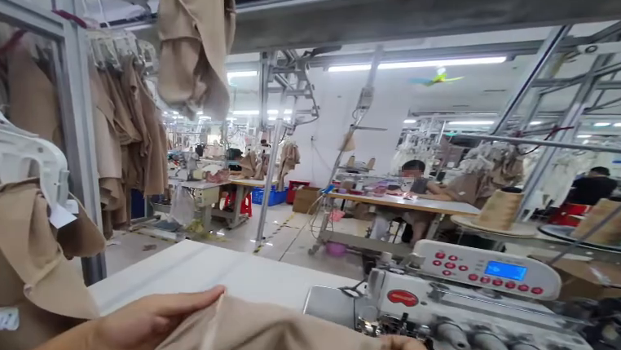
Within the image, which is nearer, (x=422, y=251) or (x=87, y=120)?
(x=422, y=251)

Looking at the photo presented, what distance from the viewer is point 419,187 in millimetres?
2727

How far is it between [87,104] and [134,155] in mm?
369

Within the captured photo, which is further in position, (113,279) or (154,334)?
(113,279)

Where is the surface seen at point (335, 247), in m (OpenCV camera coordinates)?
(0.263, 1.028, 2.799)

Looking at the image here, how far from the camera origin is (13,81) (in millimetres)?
467

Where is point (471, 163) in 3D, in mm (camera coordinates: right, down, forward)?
(1313, -103, 2766)

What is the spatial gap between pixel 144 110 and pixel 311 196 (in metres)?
3.522

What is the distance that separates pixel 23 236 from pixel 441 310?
0.518 m

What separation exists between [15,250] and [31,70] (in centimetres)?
64.4

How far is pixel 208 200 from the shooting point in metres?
2.150

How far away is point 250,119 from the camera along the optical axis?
19.961ft

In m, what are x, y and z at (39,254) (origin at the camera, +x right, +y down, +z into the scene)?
(-0.312, 0.120, 0.210)

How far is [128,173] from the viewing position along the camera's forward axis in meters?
0.861

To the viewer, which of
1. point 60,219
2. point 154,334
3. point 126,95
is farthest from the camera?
point 126,95

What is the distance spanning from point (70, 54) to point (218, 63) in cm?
34.0

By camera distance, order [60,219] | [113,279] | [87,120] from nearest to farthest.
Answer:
1. [60,219]
2. [113,279]
3. [87,120]

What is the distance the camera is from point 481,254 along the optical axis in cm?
42.5

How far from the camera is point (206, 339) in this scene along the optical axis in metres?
0.130

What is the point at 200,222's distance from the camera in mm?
2365

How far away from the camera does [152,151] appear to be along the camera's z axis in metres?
0.836

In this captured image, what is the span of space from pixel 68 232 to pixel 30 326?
6.20 inches

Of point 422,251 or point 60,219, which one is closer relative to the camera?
point 60,219
